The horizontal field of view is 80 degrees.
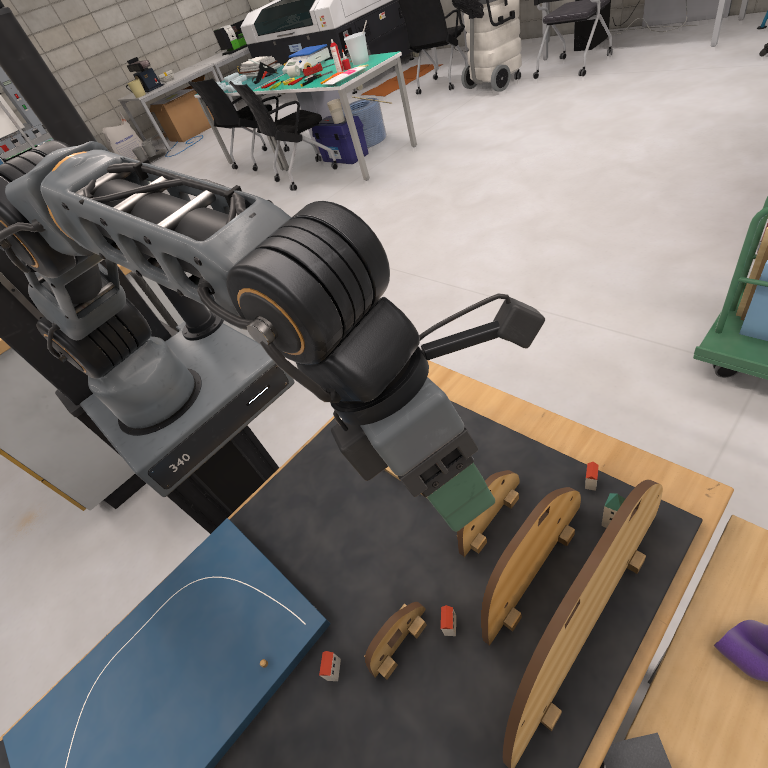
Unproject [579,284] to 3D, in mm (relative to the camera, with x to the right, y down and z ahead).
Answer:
(965, -491, 2266)

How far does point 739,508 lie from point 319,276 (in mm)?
1649

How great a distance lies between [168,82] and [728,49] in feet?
21.089

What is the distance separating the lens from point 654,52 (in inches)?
165.05

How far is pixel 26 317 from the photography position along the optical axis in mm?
786

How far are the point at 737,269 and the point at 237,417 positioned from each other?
1632 mm

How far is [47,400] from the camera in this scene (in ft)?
5.502

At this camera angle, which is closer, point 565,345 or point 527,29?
point 565,345

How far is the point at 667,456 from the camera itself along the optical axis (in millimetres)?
1549

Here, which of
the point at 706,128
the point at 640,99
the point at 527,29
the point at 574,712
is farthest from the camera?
the point at 527,29

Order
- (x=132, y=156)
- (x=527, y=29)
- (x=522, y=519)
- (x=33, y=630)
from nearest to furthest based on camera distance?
(x=522, y=519) → (x=33, y=630) → (x=527, y=29) → (x=132, y=156)

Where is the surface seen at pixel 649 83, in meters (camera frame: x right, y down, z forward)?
(2.162, -2.447, 3.738)

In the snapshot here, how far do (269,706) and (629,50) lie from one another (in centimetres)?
582.1

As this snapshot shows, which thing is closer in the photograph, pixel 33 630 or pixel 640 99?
pixel 33 630

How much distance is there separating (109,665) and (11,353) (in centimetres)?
137.2

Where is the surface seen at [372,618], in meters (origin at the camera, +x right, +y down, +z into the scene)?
(-0.015, 0.303, 0.593)

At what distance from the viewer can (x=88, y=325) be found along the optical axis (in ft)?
1.970

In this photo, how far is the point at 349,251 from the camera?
243 millimetres

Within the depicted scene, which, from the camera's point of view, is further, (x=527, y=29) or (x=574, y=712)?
(x=527, y=29)

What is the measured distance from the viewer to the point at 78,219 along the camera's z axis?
12.72 inches

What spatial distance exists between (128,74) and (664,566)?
8581 mm

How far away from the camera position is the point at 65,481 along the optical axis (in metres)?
1.825

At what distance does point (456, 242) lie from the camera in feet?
9.282
